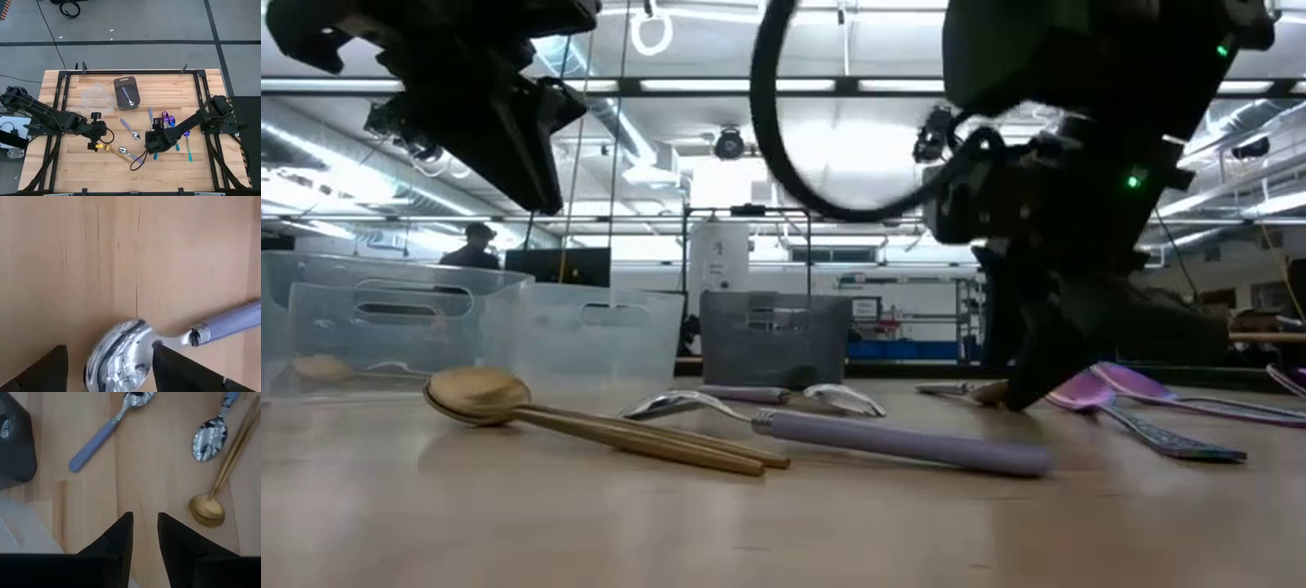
(1) How much farther than the silver spoon at x=117, y=361 is the point at x=220, y=326 from the camera?
Solution: 2.2 in
(2) How far are the silver spoon at x=117, y=361 and the point at x=105, y=387 from each other?
Solution: 0.5 in
(3) distance from camera to the point at x=201, y=324?
Solution: 6.4 in
(4) What's the distance from my viewpoint to the point at x=115, y=248?
Solution: 4.8 in
(5) Check: the point at x=210, y=357 nearer than 4 in to camera? Reply YES or NO.
Solution: NO
(6) How far back from the lens is the point at x=105, y=387?
Solution: 4.4 in
